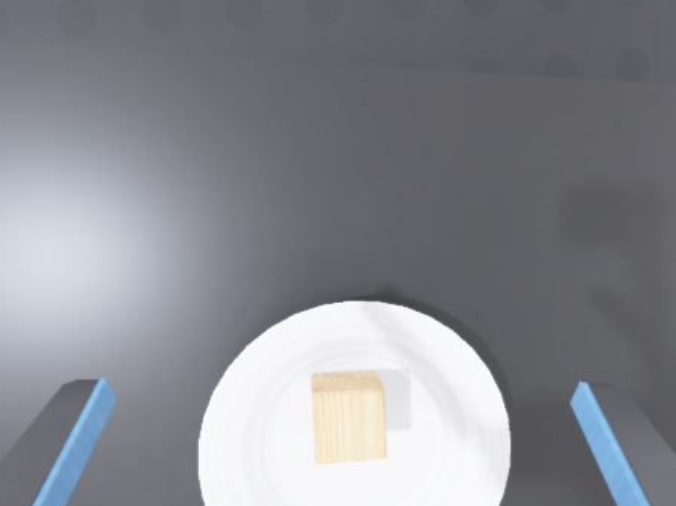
(1) Tell me the distance from the viewpoint to the block seen at 348,416. (Unit: millimetres)
Solution: 203 millimeters.
(2) Tell me the distance from the viewpoint to the point at 602,485. (Unit: millimetres)
Solution: 251 millimeters.
(3) I need the actual distance from the block seen at 348,416 to the point at 455,50, not the on-screen one. (Unit: millimetres)
Solution: 186 millimeters.
(4) Find the distance between the plate seen at 354,505 and the camera. (Unit: millimetres)
Solution: 238 millimeters.
